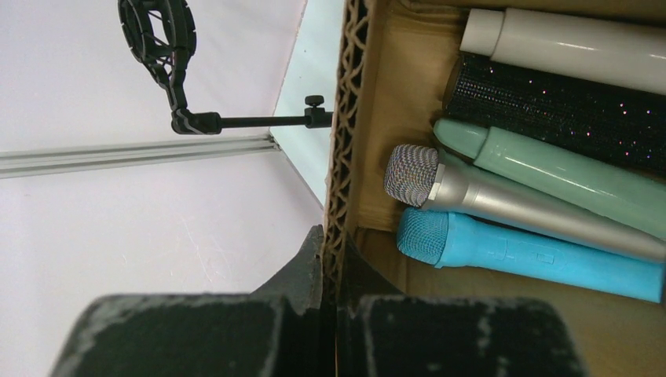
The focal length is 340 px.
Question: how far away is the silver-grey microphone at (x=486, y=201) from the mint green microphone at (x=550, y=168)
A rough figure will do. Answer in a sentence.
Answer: The silver-grey microphone at (x=486, y=201) lies at a distance from the mint green microphone at (x=550, y=168) of about 36 millimeters.

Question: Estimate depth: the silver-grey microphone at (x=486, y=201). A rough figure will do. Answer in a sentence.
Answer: The scene depth at the silver-grey microphone at (x=486, y=201) is 191 millimeters.

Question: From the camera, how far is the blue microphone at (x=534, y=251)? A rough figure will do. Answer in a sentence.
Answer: The distance from the camera to the blue microphone at (x=534, y=251) is 200 millimeters.

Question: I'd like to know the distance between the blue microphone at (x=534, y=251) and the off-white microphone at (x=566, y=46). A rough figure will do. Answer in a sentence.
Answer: The vector from the blue microphone at (x=534, y=251) to the off-white microphone at (x=566, y=46) has a length of 113 millimeters.

